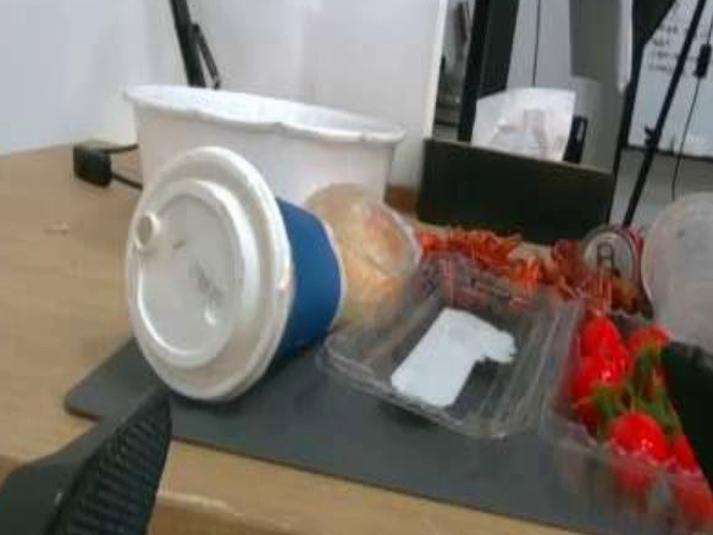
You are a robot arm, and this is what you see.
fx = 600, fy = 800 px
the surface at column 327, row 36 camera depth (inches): 30.0
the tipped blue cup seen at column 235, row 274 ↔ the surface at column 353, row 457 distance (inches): 3.0
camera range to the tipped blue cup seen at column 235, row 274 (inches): 9.7
